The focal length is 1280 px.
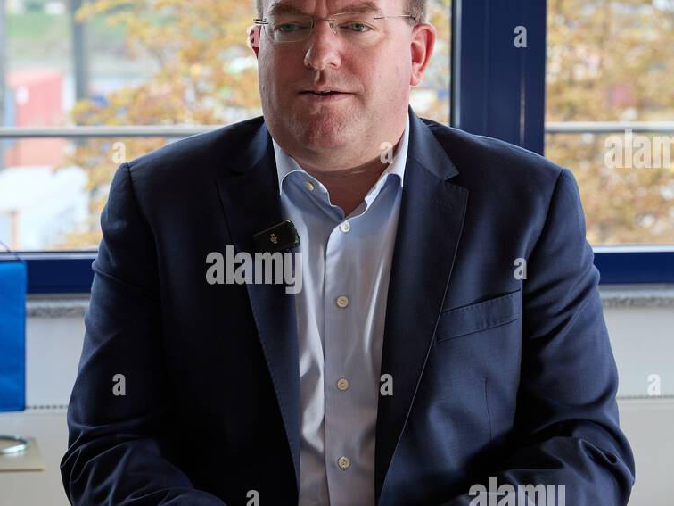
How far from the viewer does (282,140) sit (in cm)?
179

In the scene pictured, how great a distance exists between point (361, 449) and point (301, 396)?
0.35 feet

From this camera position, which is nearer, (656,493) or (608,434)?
(608,434)

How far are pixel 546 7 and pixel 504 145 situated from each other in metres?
1.27

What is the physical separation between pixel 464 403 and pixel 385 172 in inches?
13.8

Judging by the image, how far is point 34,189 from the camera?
2918mm

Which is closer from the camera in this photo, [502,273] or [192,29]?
[502,273]

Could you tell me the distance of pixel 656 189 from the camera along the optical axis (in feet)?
10.6

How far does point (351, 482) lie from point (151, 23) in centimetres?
156

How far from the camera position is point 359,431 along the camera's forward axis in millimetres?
1723

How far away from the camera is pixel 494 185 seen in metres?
1.81

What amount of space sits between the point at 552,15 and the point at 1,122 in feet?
4.34

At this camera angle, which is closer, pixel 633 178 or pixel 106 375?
pixel 106 375

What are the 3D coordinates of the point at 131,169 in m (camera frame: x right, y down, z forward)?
(-0.30, -0.12, 1.84)

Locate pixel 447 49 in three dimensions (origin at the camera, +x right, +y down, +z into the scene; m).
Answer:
(0.26, -0.48, 3.06)

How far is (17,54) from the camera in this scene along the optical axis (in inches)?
114

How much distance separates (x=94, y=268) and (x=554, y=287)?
644 millimetres

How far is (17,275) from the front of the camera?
256 centimetres

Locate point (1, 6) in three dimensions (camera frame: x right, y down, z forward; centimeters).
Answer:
(-76, -56, 288)

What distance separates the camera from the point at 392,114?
1789 millimetres

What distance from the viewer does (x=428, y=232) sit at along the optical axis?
1.76m
